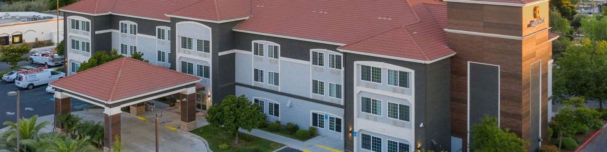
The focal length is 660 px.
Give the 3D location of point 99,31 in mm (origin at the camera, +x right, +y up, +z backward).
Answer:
(-22304, 4892, -71875)

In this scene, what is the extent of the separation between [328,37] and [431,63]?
10633 mm

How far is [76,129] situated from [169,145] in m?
7.12

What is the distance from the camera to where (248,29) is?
190 ft

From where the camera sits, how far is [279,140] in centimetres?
5262

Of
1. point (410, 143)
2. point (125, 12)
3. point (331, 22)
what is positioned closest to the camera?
point (410, 143)

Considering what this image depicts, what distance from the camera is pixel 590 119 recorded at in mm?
51594

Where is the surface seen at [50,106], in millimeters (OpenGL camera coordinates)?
(-24778, -2991, -64500)

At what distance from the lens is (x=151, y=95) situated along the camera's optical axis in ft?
171

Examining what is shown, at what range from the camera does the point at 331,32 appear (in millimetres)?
53031

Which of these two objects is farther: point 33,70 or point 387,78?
point 33,70

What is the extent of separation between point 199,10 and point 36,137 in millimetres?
19676

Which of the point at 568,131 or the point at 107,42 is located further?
the point at 107,42

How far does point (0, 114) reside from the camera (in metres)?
61.0

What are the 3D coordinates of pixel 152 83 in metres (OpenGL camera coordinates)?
(-12.10, -0.62, -52.69)

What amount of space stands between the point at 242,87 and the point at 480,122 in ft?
74.5

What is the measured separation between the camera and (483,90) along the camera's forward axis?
4594cm

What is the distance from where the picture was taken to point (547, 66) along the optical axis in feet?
163

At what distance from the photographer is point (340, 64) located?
51.8 metres

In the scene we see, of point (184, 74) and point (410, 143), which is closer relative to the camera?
point (410, 143)

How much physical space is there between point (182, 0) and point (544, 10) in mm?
35928

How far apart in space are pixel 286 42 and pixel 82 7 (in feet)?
95.7

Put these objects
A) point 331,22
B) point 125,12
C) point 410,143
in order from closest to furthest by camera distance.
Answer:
1. point 410,143
2. point 331,22
3. point 125,12
